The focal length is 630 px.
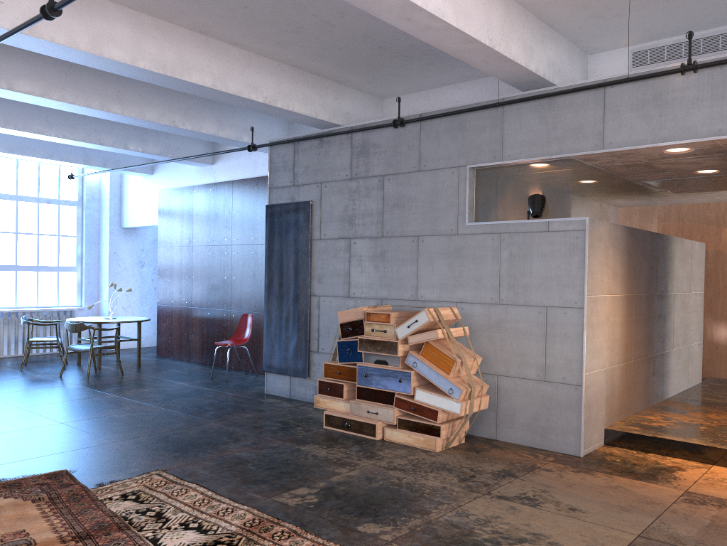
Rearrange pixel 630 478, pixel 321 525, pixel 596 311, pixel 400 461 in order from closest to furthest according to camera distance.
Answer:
pixel 321 525 → pixel 630 478 → pixel 400 461 → pixel 596 311

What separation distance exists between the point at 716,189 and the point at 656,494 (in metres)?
4.41

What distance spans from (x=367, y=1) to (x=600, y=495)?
154 inches

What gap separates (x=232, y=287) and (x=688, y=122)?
753cm

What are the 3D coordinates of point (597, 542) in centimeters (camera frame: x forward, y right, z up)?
(380, 125, -154)

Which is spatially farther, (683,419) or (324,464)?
(683,419)

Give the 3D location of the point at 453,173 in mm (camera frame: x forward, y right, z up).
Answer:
(6505, 651, 1167)

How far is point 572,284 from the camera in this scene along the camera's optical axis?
569 centimetres

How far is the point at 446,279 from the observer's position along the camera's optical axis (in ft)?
21.5

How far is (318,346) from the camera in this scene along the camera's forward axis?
7763mm

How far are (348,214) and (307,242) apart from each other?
74 cm

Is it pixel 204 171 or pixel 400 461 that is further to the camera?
pixel 204 171

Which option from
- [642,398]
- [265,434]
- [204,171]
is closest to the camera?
[265,434]

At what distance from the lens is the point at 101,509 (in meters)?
4.11

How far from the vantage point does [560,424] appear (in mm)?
5762

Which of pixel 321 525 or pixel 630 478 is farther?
pixel 630 478

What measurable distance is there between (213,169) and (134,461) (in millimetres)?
6672

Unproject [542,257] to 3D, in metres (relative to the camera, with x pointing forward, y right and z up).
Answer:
(5.87, 1.42, 0.27)

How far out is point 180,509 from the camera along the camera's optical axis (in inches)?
164

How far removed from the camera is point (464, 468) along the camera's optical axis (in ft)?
17.2

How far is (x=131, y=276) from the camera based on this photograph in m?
13.1

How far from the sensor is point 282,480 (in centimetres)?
485

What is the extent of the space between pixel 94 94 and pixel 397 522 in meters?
6.04
